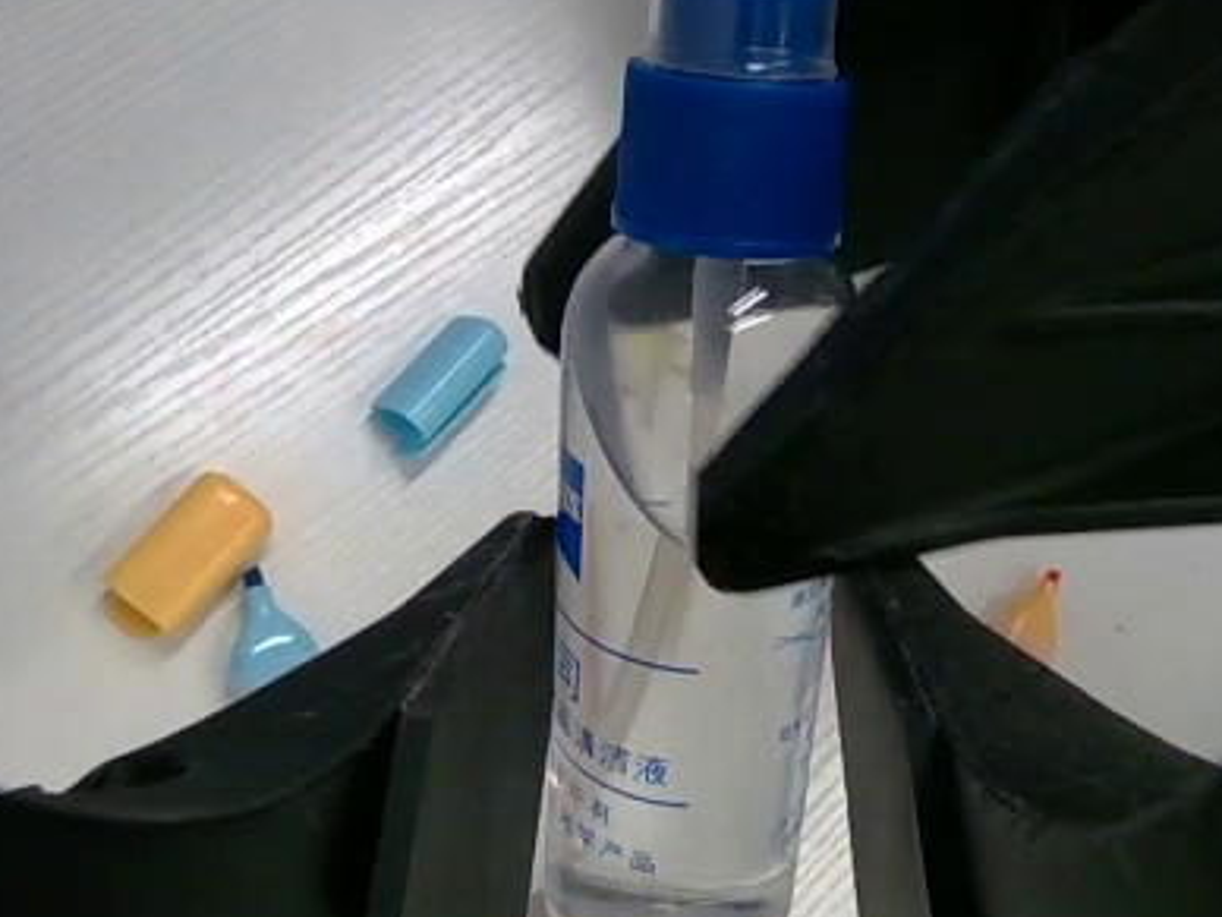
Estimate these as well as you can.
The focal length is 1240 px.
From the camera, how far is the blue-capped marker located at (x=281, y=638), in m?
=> 0.33 m.
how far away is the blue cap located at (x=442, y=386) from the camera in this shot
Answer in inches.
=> 14 in.
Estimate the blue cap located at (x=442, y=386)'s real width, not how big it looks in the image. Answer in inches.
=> 1 in.
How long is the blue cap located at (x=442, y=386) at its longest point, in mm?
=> 42 mm.
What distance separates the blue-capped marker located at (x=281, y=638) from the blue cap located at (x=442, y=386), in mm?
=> 80 mm.
